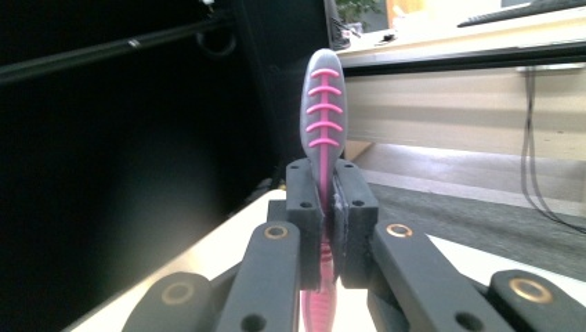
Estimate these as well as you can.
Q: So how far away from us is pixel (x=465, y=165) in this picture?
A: 1.64 m
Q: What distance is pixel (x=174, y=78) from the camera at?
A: 0.54 m
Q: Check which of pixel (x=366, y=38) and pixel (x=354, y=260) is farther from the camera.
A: pixel (x=366, y=38)
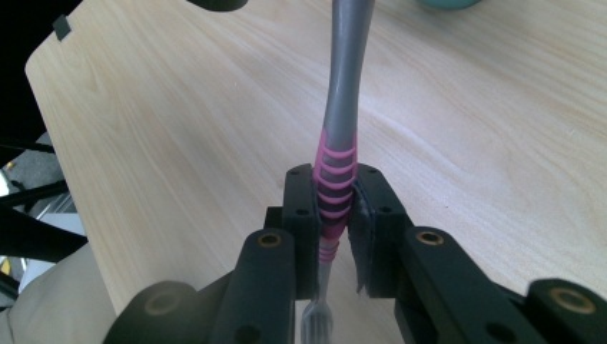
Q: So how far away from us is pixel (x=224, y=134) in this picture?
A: 0.24 m
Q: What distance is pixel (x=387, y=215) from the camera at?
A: 0.07 m
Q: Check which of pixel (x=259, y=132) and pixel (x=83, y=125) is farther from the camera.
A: pixel (x=83, y=125)
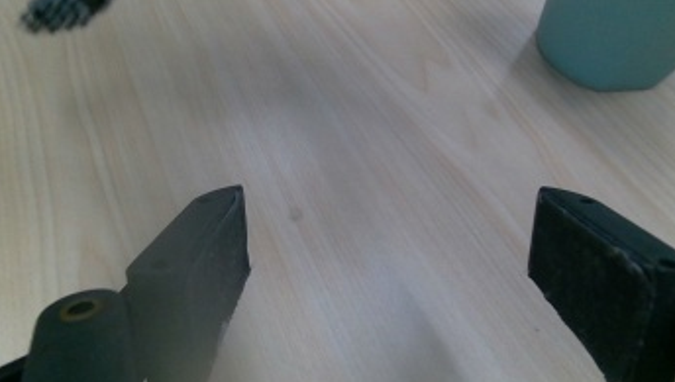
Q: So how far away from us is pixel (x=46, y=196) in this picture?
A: 0.18 m
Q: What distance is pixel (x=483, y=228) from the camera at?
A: 0.17 m
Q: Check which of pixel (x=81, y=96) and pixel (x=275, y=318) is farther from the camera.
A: pixel (x=81, y=96)
